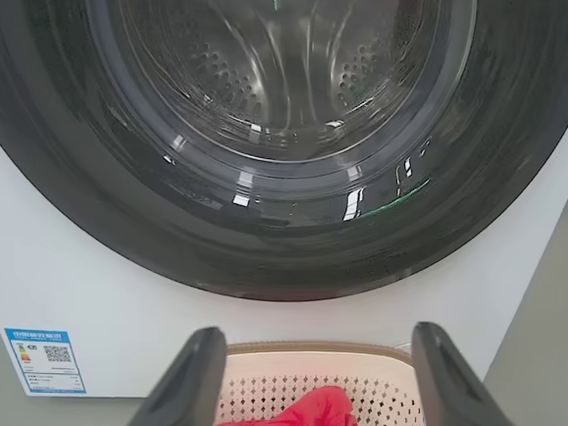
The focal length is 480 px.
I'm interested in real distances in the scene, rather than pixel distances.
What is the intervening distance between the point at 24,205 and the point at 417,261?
1.260 ft

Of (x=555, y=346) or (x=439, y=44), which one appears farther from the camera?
(x=555, y=346)

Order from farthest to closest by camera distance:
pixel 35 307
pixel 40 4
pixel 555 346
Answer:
pixel 555 346
pixel 35 307
pixel 40 4

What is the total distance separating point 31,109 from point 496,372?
71.2cm

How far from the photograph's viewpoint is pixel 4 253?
0.51 meters

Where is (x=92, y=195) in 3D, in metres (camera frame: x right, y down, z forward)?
(-0.165, -0.013, 0.438)

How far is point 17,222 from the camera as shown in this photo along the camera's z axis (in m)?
0.49

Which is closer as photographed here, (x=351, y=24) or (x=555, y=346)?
(x=351, y=24)

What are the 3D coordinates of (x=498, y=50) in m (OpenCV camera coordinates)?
(0.175, -0.131, 0.387)

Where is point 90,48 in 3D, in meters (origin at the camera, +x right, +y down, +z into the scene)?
(-0.153, -0.130, 0.419)

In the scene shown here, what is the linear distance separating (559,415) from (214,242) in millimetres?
589

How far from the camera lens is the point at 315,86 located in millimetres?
460

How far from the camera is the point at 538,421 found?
63.0 centimetres

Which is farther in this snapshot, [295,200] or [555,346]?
[555,346]

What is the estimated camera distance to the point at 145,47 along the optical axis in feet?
1.47

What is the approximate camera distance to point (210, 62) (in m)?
0.46

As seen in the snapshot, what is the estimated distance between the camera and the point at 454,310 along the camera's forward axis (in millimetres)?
545

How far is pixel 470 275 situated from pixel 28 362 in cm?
54.2

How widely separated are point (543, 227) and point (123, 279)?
0.46m

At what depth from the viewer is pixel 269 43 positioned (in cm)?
44.8

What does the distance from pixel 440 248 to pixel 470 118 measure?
12.4cm

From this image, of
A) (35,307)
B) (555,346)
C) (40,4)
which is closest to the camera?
(40,4)

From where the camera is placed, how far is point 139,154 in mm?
441
